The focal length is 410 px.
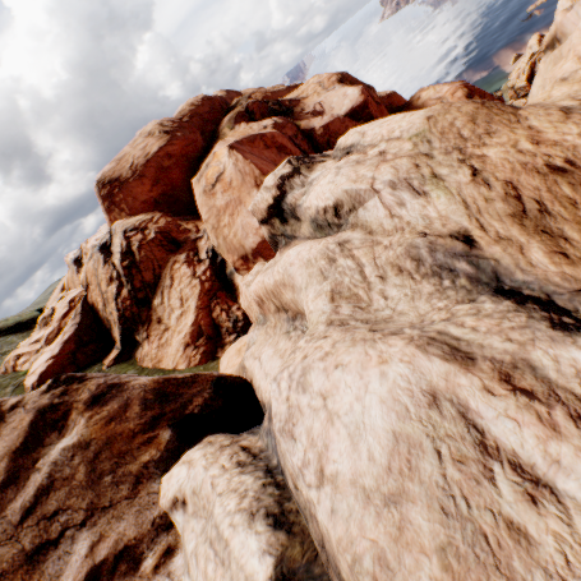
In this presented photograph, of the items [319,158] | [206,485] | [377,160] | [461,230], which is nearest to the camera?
[461,230]

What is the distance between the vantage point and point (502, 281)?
8.77 feet

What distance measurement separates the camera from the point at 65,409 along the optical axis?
483 cm

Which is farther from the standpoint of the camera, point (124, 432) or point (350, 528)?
point (124, 432)

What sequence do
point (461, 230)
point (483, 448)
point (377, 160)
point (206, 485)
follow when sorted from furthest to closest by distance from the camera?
point (377, 160) > point (206, 485) > point (461, 230) > point (483, 448)

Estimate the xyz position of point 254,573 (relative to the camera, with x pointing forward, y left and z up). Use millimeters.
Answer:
(2536, 195, -1605)

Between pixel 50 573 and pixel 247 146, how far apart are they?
33.0 m

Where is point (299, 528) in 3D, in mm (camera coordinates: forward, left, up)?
(2689, -65, -1448)

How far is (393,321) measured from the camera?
9.95 feet

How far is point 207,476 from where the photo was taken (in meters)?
3.58

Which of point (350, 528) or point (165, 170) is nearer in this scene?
point (350, 528)

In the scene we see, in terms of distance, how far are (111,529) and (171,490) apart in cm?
61

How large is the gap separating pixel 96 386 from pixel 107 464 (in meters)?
1.03

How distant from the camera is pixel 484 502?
1.87 m

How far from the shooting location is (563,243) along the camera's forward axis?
2543 millimetres

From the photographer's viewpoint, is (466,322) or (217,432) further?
(217,432)

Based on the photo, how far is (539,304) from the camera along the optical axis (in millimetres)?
2405

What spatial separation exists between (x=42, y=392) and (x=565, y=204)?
222 inches

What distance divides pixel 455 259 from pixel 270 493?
2085 millimetres

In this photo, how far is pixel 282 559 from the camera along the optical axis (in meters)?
2.52

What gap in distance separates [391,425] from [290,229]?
3837 millimetres

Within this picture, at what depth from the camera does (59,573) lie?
3.80m

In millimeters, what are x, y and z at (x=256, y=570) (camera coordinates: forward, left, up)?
(2542, 189, -1588)
